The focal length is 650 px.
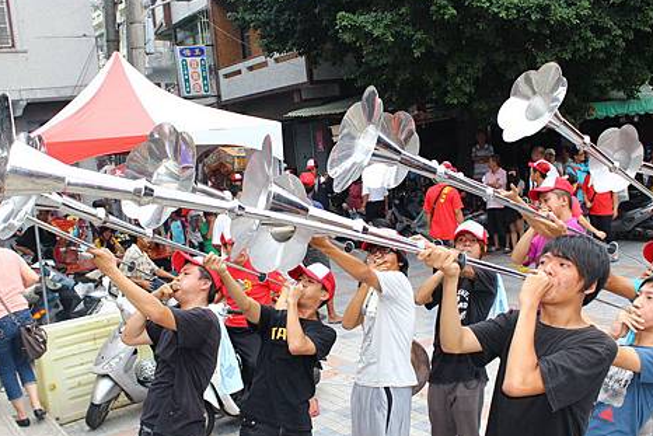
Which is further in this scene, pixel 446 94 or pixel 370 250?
pixel 446 94

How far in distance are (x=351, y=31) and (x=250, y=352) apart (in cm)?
738

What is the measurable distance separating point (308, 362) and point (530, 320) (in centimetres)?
155

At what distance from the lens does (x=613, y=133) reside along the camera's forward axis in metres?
4.36

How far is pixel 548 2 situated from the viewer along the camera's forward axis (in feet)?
33.5

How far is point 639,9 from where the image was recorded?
34.4 ft

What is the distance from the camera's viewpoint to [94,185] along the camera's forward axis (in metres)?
2.23

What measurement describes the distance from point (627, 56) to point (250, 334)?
8932 mm

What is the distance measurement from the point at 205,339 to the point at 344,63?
12525mm

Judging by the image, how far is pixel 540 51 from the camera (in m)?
10.8

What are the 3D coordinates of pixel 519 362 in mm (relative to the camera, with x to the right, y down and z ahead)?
(688, 516, 2316)

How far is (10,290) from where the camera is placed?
18.3 feet

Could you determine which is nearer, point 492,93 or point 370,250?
point 370,250

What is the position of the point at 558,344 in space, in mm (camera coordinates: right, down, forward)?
(866, 472, 2427)

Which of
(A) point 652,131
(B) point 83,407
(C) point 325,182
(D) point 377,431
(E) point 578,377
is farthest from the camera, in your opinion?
(A) point 652,131

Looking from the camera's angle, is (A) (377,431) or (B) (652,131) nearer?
(A) (377,431)

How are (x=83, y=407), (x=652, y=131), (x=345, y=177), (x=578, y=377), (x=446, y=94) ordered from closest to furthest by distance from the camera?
(x=578, y=377), (x=345, y=177), (x=83, y=407), (x=446, y=94), (x=652, y=131)

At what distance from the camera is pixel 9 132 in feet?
8.31

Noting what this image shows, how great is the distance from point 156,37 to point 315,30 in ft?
41.8

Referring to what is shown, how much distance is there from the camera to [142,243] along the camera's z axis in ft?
30.2

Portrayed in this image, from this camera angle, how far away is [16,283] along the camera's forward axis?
5.65 meters

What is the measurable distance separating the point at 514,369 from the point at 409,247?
0.60m

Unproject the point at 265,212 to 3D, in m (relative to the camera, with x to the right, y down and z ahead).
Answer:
(-0.23, -0.02, 2.46)
